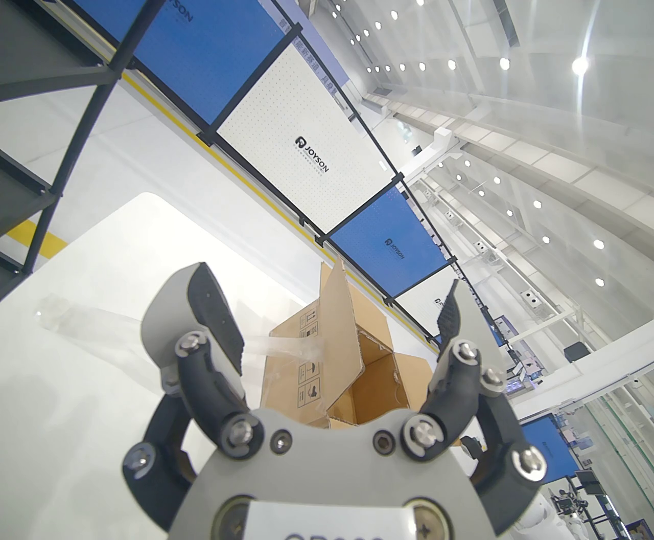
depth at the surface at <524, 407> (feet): 16.2
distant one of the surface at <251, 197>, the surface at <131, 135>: surface at <251, 197>
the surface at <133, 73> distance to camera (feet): 5.9
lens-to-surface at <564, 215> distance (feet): 16.6
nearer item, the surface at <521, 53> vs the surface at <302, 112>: surface at <302, 112>
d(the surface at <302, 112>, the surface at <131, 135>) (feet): 4.2
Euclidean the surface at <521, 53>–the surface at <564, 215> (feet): 11.3
